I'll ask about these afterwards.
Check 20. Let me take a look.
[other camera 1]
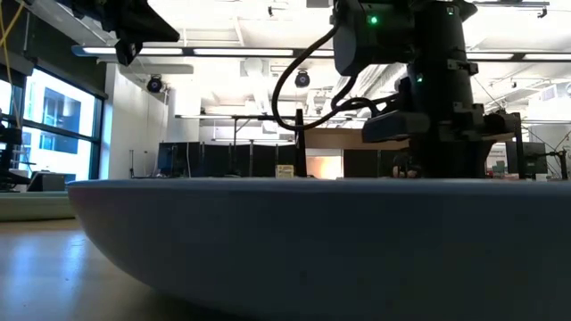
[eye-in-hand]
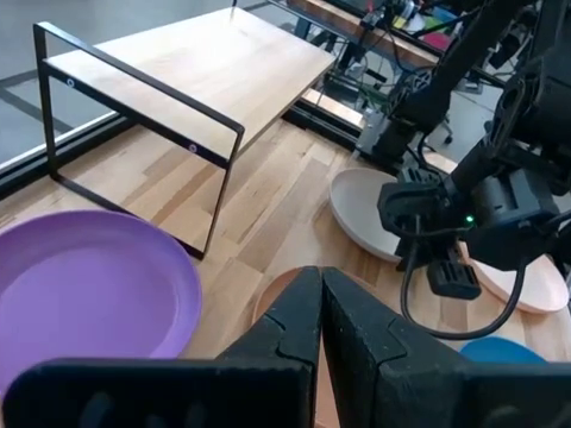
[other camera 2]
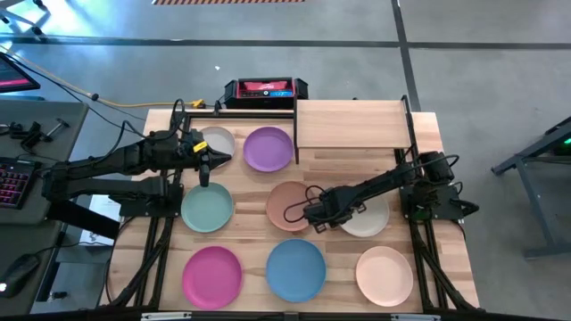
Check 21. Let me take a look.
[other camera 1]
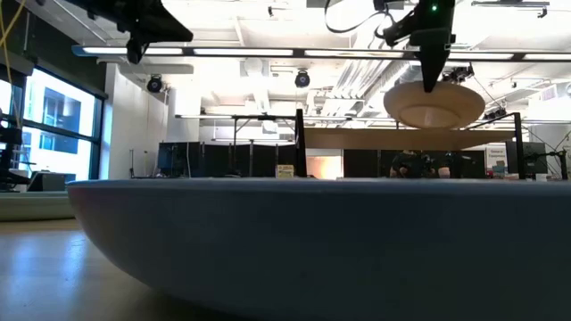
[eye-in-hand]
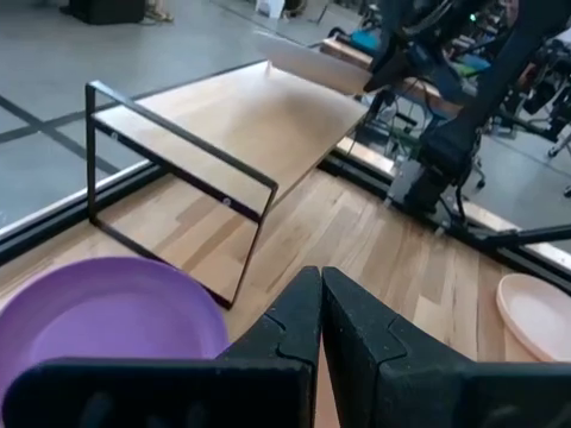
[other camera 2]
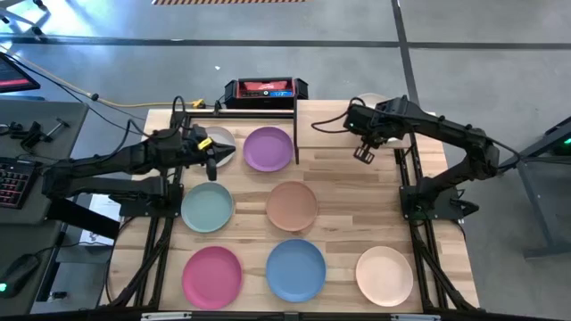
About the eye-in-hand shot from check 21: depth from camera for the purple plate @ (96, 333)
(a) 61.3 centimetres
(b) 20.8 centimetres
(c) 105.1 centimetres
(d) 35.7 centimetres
d
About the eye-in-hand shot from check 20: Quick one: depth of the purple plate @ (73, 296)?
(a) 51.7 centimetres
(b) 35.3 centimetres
b
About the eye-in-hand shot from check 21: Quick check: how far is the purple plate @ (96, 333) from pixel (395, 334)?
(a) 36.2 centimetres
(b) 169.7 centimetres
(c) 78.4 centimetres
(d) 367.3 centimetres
a
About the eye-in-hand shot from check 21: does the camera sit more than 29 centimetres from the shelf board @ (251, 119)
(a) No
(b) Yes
b
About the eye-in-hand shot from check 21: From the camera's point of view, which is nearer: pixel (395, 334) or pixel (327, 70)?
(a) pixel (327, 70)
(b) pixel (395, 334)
b
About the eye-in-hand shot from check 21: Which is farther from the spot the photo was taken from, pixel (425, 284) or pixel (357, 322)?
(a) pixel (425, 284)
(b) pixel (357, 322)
a
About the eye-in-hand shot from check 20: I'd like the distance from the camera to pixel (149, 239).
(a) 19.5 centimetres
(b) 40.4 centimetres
b
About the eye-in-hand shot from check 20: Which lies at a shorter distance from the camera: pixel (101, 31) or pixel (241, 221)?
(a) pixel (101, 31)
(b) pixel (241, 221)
b
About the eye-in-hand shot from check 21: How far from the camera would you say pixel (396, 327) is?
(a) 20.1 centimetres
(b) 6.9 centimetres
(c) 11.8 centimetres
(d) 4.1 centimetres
b
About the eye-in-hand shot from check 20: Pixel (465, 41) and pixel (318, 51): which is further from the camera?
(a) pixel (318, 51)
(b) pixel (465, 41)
a
